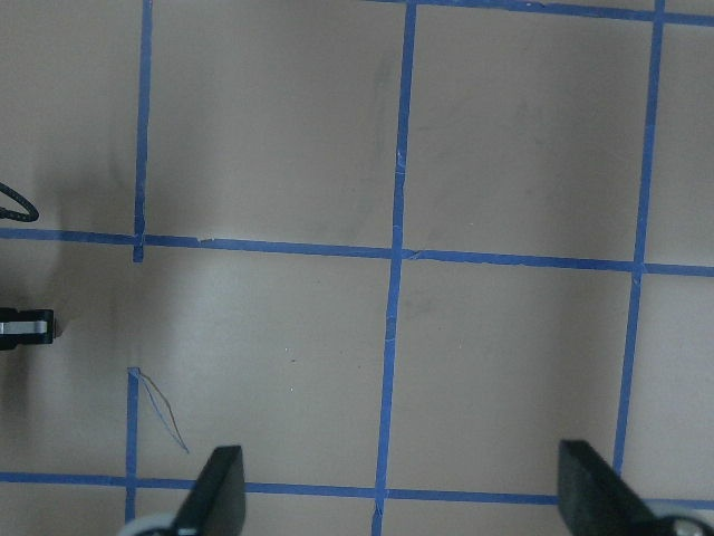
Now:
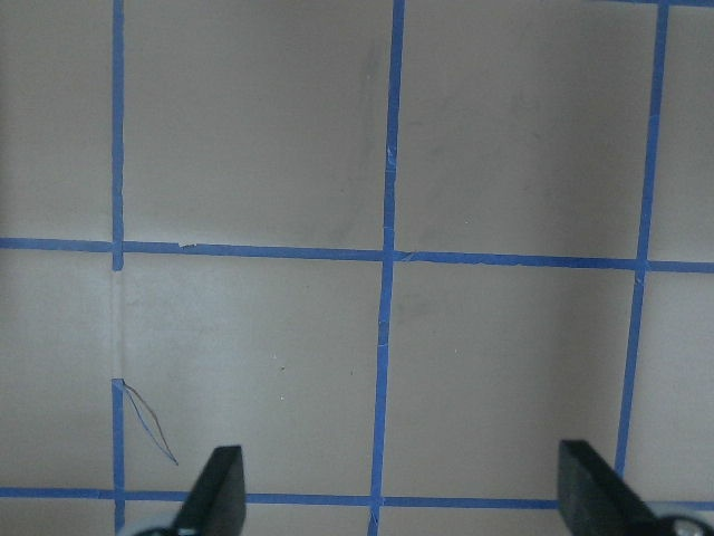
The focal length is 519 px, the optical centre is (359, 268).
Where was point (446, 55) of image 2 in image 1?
[454, 66]
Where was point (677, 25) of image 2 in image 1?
[671, 41]
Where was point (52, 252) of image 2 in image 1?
[77, 244]
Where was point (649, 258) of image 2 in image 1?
[646, 261]
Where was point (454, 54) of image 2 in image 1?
[462, 65]
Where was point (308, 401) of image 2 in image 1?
[317, 393]
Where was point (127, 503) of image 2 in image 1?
[138, 490]
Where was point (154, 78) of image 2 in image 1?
[180, 82]
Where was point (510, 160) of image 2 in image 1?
[513, 165]
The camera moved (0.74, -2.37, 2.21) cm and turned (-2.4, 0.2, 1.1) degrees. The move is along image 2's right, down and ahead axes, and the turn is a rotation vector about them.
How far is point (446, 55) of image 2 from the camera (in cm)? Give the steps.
In image 1: (454, 66)
Lens distortion: small
With the camera's turn undone = (454, 66) rotated by (2.4, -0.2, -1.1) degrees = (450, 39)
Disparity in y = 39 - 55 = -16 px
Pixels from centre = 39 - 268 = -229 px
Depth = (focal length * move down - pixels from centre * move ahead) / disparity = (519 * (-2.37) - (-229) * 2.21) / (-16) = (-1230.03 - (-506.09)) / (-16) = -723.94 / (-16) = 45.2 cm
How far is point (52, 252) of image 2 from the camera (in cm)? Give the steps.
In image 1: (77, 244)
Lens distortion: small
With the camera's turn undone = (77, 244) rotated by (2.4, -0.2, -1.1) degrees = (73, 228)
Disparity in y = 228 - 252 = -24 px
Pixels from centre = 228 - 268 = -40 px
Depth = (focal length * move down - pixels from centre * move ahead) / disparity = (519 * (-2.37) - (-40) * 2.21) / (-24) = (-1230.03 - (-88.4)) / (-24) = -1141.63 / (-24) = 47.6 cm
